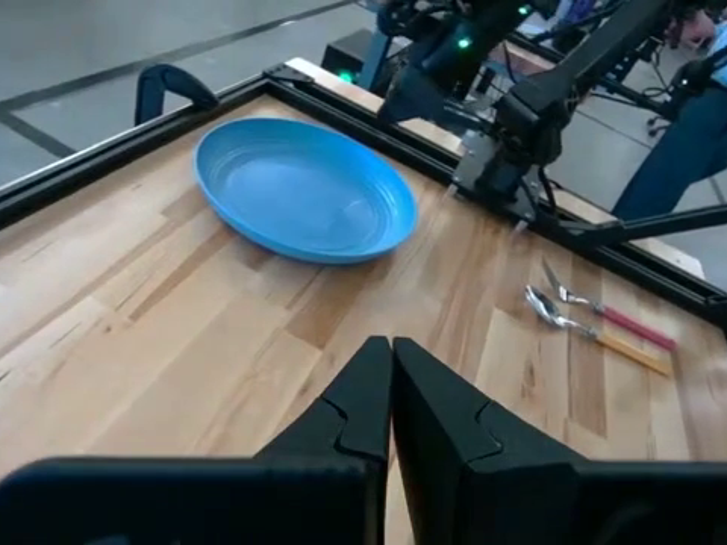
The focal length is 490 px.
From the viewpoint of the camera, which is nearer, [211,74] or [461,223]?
[461,223]

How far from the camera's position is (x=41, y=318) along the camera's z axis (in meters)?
0.350

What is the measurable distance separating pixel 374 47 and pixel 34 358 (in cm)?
179.9

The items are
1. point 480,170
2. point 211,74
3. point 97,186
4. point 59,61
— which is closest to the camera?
point 97,186

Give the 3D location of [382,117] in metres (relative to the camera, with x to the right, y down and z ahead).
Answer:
(0.021, -0.178, 0.565)

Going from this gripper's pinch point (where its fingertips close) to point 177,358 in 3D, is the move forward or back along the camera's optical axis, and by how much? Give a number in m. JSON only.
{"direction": "forward", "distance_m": 0.256}

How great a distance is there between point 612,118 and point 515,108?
150.75 inches

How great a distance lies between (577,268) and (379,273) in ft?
0.999

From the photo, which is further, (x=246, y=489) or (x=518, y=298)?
(x=518, y=298)

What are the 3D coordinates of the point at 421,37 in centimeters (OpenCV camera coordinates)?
(5.9, -24.0, 50.1)

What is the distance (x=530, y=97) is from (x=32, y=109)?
211.5cm

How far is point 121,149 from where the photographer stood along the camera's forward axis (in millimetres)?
494

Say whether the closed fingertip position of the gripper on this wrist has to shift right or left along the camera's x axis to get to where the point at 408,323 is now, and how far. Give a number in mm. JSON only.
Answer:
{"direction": "right", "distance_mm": 35}

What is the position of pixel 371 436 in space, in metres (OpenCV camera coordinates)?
(0.001, 0.021, 0.062)

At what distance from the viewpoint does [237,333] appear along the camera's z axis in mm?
398

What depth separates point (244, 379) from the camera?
1.219 feet

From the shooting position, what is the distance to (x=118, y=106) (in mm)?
2188

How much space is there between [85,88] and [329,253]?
2.290m

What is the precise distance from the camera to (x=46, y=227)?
16.15 inches

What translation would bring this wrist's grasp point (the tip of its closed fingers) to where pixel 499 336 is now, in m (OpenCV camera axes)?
(0.131, 0.046, 0.395)

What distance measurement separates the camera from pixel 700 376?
1.882ft

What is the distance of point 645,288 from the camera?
2.241 ft

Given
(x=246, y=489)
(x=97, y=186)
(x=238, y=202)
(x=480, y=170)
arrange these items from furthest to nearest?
(x=480, y=170) > (x=238, y=202) > (x=97, y=186) > (x=246, y=489)

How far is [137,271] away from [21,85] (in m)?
2.233

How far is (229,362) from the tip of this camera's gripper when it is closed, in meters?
0.294

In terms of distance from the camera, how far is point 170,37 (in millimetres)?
2882

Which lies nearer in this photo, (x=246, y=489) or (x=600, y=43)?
(x=246, y=489)
